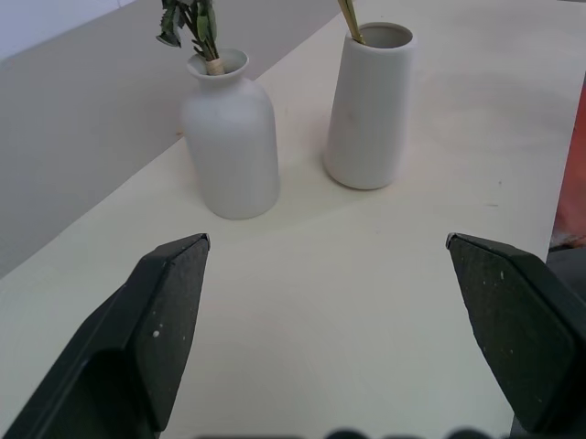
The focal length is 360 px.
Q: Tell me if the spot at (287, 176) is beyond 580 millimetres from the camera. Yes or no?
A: No
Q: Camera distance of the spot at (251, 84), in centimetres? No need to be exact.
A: 27 centimetres
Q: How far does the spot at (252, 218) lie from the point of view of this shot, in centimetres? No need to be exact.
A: 35 centimetres
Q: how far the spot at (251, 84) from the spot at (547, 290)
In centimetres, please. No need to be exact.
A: 25 centimetres
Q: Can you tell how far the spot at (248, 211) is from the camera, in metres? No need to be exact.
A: 0.34 metres
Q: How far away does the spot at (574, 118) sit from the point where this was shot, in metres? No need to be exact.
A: 0.43 metres
